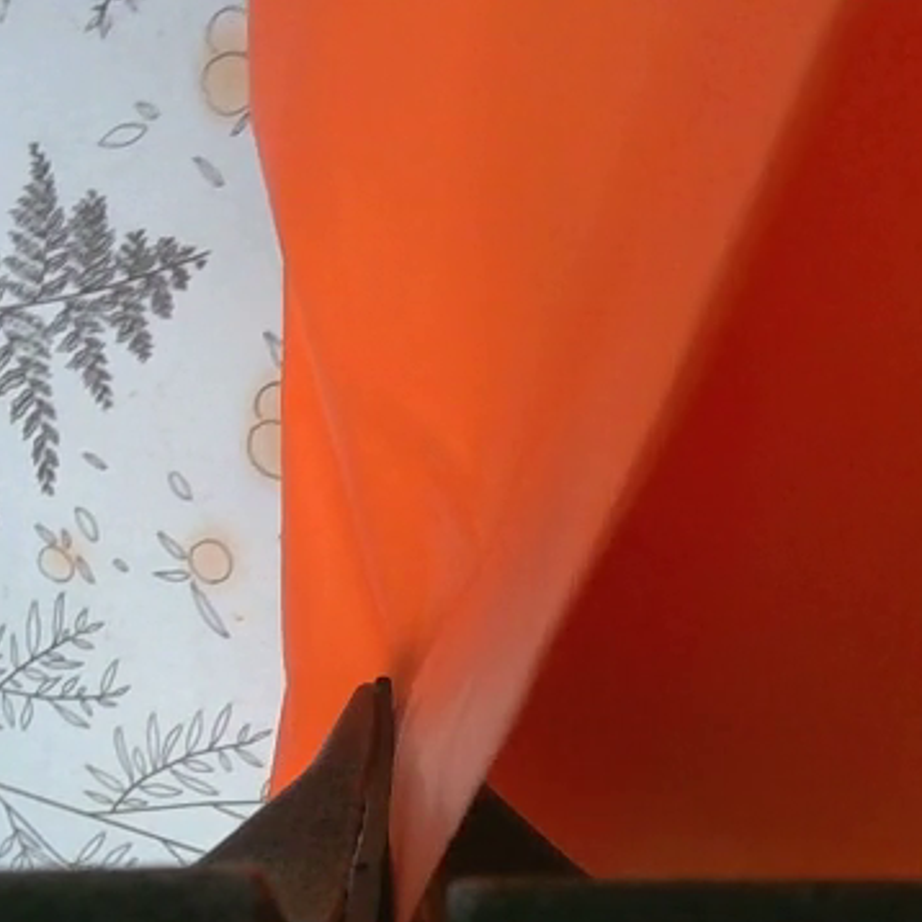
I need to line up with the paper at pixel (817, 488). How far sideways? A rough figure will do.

Right: 6 centimetres

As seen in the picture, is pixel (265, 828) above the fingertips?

No

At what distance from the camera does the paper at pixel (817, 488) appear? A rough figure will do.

15 centimetres

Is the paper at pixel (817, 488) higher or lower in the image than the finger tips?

Higher

